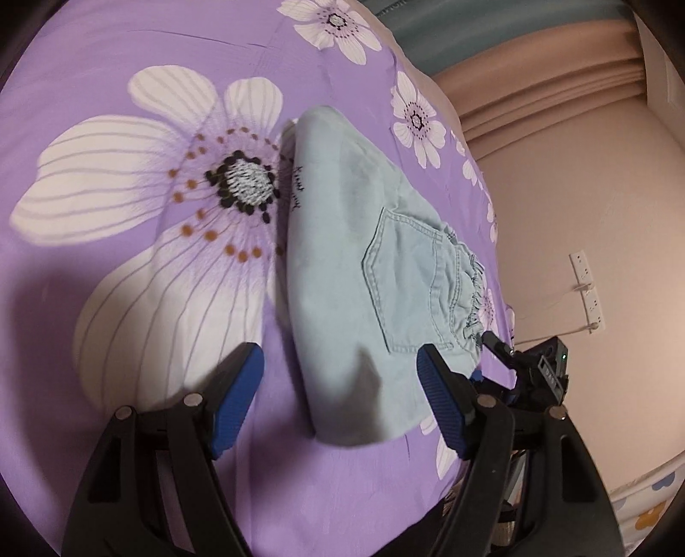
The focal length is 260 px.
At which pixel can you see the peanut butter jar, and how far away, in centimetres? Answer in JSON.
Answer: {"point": null, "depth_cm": null}
Depth reading at the back pocket at (x=402, y=282) in centimetres? Answer in JSON.
Answer: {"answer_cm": 18.3}
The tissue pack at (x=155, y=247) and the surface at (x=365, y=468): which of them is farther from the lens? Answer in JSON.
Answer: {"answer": null}
